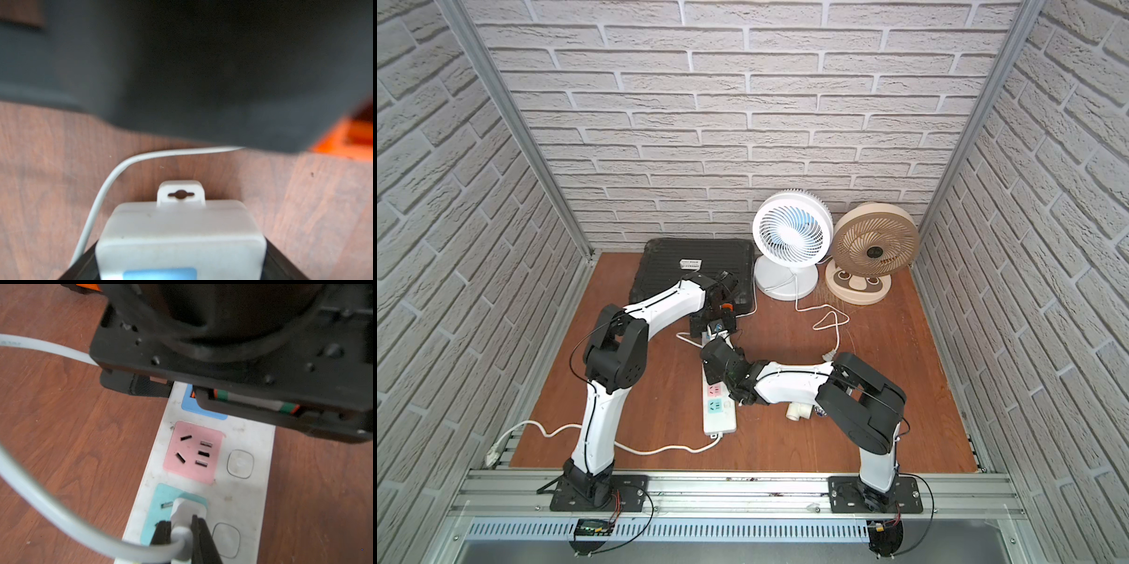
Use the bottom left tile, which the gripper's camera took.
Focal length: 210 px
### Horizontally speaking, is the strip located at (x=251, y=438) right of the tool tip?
yes

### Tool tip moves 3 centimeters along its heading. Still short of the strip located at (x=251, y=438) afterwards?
yes

